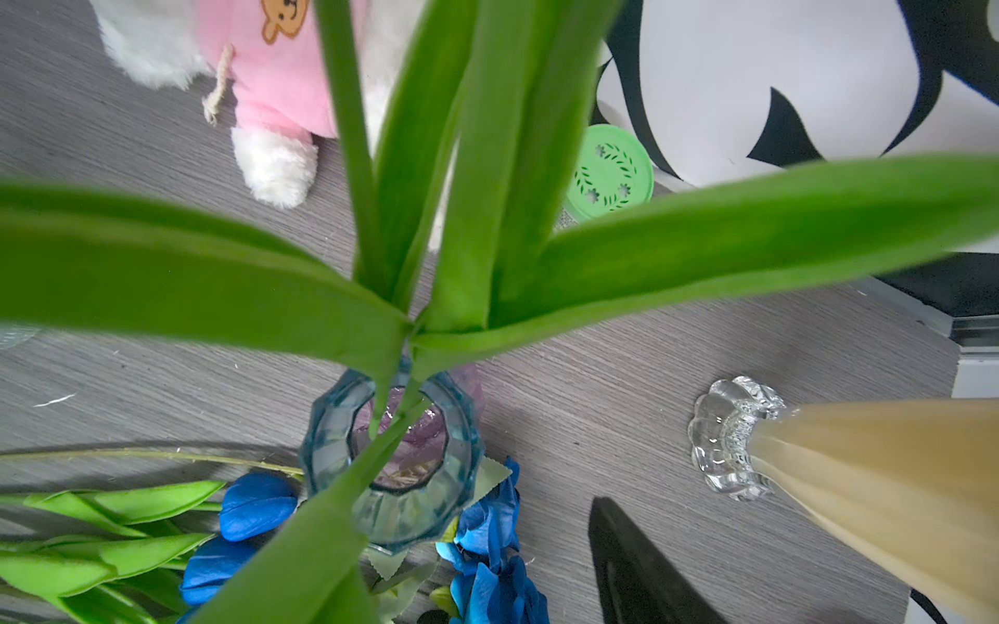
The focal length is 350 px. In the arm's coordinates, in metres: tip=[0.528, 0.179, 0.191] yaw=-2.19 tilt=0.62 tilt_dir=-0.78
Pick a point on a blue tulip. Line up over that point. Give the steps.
Blue tulip: at (261, 501)
Going straight down, the gripper lands at: (456, 423)
Error right in the picture ≈ -0.124 m
Error up in the picture ≈ -0.042 m
Picture right, in the arm's axes = (cos(yaw), sin(yaw)) = (cos(-2.19), sin(-2.19)) = (-0.580, -0.814)
Picture up, in the arm's axes = (-sin(yaw), cos(yaw)) = (0.814, -0.580)
Move = error right · picture right + error up · picture up = -0.124 · (-0.580, -0.814) + (-0.042) · (0.814, -0.580) = (0.038, 0.125) m
Goal = tip + move = (0.528, 0.179) + (0.038, 0.125) = (0.566, 0.304) m
Distance to move = √(0.038² + 0.125²) = 0.131 m
Lined up already (within 0.02 m)? 0.131 ≥ 0.02, so no
